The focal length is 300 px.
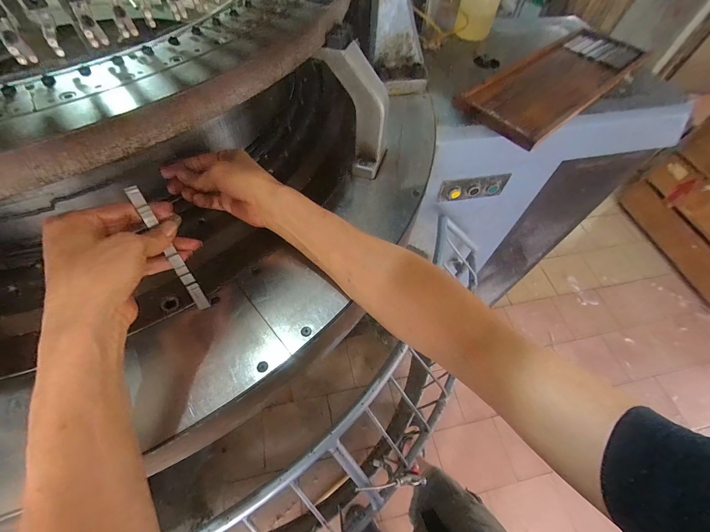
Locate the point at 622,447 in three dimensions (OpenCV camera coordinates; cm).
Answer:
(18.3, 12.4, 20.5)

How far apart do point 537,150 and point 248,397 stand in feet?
3.399

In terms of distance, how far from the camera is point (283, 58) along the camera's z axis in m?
0.291

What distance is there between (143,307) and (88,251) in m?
0.169

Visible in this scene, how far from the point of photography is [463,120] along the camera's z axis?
555mm

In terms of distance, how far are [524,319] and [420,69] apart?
1.525 meters

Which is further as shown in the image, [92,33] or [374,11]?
[374,11]

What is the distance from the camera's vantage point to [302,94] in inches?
21.45

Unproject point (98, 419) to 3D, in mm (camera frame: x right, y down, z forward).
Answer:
(-175, 104, 204)

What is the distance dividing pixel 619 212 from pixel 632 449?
2.508 metres

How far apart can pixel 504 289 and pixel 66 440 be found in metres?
1.410

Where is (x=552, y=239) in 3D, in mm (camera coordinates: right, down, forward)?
(649, -89, 983)

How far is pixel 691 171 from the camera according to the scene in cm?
164.6

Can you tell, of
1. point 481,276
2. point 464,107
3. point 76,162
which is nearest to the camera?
point 76,162

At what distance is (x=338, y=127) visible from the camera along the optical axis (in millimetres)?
515

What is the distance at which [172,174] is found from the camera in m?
0.350

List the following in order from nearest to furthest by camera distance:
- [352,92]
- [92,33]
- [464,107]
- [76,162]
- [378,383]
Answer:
[76,162] → [92,33] → [352,92] → [378,383] → [464,107]

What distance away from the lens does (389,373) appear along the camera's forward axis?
0.494 metres

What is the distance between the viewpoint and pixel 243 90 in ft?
0.878

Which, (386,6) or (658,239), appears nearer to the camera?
(386,6)

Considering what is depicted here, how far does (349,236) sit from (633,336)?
7.059 feet

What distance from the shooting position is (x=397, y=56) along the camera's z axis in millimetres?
574

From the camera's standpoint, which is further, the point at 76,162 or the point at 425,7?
the point at 425,7
